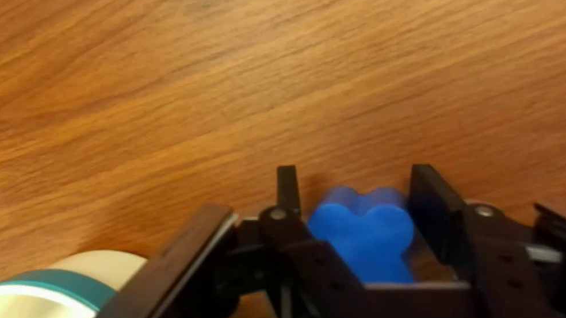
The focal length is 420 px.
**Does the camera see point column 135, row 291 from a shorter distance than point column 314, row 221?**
yes

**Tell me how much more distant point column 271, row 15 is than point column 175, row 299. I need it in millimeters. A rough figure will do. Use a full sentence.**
With point column 175, row 299 set to zero depth, point column 271, row 15 sits at 110 mm.

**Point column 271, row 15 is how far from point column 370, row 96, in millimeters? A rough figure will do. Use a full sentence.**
The estimated distance from point column 271, row 15 to point column 370, row 96 is 61 mm.

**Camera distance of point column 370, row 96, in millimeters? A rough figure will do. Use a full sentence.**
Along the camera's viewing axis, point column 370, row 96 is 194 mm out.

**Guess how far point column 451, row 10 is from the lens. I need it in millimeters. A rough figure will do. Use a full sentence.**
Along the camera's viewing axis, point column 451, row 10 is 182 mm out.

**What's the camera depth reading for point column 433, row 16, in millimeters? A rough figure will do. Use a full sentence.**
The image puts point column 433, row 16 at a depth of 184 mm.

